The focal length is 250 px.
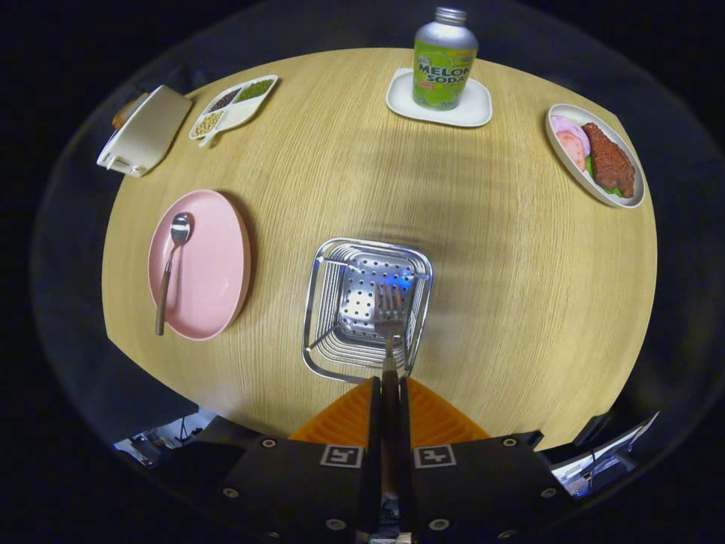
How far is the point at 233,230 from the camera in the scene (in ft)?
0.893

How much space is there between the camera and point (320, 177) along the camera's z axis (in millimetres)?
267

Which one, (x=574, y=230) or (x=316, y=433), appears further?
(x=574, y=230)

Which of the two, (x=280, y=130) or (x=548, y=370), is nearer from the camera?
(x=548, y=370)

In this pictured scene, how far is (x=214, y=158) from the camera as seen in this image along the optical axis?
0.297m

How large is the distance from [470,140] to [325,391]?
0.389m

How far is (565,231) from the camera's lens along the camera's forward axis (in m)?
0.213

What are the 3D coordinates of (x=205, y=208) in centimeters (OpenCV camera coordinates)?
(-21.8, -10.1, 28.0)

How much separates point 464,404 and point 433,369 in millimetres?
72

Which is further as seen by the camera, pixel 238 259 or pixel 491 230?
pixel 238 259

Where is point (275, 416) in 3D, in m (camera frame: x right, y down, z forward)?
(-0.135, 0.235, 0.284)

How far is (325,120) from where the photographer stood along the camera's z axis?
0.884 feet

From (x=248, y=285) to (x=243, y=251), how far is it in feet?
0.190

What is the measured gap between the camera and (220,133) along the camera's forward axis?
0.981 feet

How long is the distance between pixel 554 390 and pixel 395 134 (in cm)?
42.6

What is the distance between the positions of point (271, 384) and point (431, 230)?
0.965 ft

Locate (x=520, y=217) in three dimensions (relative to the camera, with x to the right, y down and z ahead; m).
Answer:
(0.170, -0.071, 0.225)

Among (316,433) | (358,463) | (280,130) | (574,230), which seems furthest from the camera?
(280,130)

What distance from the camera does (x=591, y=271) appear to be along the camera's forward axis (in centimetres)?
20.5

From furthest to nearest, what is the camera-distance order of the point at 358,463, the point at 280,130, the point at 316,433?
1. the point at 280,130
2. the point at 316,433
3. the point at 358,463

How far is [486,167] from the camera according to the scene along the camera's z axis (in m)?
0.232

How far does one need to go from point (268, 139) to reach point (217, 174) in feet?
0.312

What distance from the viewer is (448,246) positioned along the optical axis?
0.241 metres
